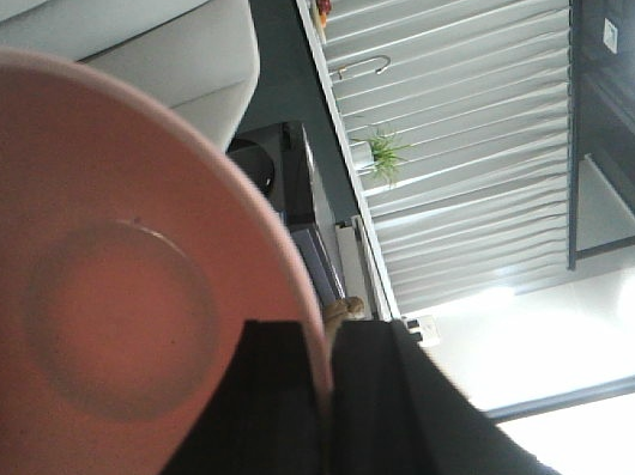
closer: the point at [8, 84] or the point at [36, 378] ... the point at [8, 84]
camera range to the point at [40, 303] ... 168 mm
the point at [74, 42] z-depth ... 933 mm
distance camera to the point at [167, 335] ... 165 mm
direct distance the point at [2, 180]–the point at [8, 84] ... 34 mm
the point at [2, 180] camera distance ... 148 mm
